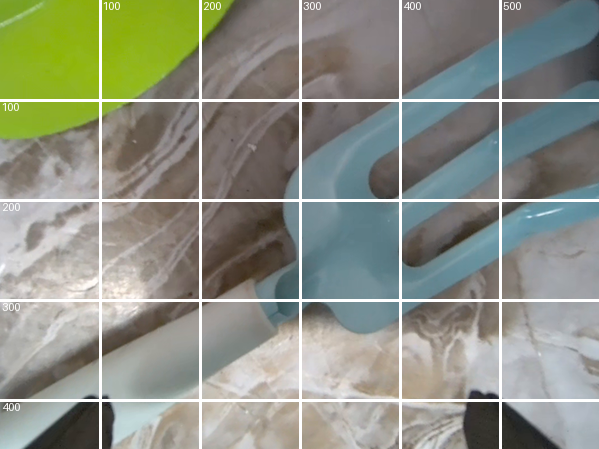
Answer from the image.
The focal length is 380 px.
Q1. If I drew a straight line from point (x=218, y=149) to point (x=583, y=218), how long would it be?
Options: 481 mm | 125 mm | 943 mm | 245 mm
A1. 125 mm

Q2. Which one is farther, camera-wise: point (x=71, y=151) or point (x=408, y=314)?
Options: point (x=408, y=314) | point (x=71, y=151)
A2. point (x=408, y=314)

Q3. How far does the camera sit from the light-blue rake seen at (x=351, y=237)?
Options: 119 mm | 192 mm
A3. 119 mm

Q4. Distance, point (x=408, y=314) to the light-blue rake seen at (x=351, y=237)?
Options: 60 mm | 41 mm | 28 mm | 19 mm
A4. 41 mm

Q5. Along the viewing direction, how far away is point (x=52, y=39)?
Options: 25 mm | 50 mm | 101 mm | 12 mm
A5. 101 mm

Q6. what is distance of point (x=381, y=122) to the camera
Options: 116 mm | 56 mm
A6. 116 mm

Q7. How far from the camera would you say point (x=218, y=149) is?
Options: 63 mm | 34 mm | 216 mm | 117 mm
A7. 117 mm

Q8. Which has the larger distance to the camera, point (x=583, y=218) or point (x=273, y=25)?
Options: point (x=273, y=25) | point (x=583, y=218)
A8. point (x=583, y=218)

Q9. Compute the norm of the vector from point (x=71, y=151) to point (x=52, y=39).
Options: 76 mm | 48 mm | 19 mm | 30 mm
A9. 30 mm

